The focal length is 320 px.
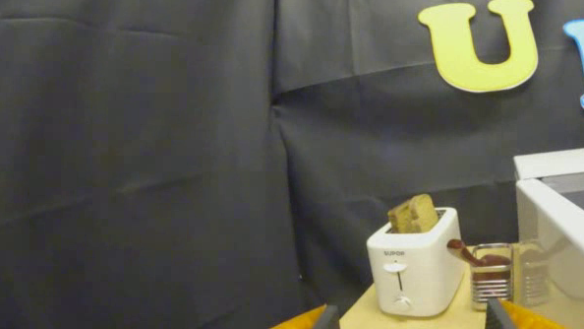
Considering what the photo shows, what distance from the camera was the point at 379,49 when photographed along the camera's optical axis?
844 millimetres

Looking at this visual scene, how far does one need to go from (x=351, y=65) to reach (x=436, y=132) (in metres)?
0.337

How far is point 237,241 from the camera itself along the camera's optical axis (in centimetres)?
80.9

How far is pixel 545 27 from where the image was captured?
59.7 centimetres

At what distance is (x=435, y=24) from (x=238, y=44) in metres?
0.587

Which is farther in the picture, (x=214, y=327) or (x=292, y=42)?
(x=292, y=42)

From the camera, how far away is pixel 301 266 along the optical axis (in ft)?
3.253

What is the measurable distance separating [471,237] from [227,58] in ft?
2.907

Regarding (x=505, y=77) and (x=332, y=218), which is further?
(x=332, y=218)

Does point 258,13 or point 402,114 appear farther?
point 258,13

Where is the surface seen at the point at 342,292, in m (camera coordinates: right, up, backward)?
(0.137, -0.466, -0.936)

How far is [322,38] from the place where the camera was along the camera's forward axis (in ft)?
3.038

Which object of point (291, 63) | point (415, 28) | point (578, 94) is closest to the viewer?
point (578, 94)

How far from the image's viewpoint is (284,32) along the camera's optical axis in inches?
37.77

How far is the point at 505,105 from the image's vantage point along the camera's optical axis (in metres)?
0.668

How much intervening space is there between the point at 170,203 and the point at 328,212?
1.487 ft

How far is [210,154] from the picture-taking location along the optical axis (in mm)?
800

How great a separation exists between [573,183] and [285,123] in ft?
2.555

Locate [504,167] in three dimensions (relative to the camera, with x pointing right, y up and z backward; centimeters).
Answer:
(53.8, -1.0, -66.9)

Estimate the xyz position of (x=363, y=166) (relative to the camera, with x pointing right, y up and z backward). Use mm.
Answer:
(199, -8, -866)

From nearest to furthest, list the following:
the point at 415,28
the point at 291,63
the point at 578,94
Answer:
the point at 578,94
the point at 415,28
the point at 291,63

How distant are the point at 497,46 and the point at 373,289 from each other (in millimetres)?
803

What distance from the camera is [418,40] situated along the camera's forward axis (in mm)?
793
